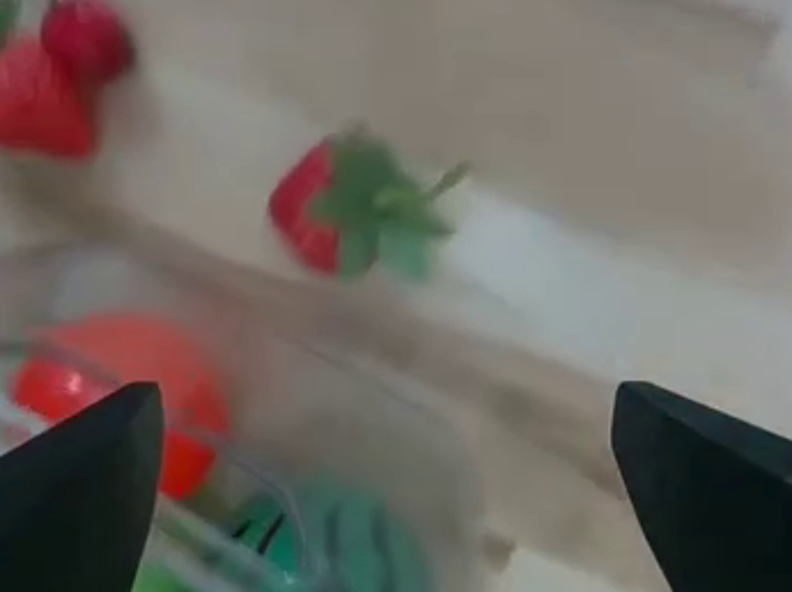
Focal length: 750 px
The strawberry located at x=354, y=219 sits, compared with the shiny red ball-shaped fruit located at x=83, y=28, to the right in the photo.
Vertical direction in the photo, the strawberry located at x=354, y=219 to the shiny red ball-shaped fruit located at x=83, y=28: up.
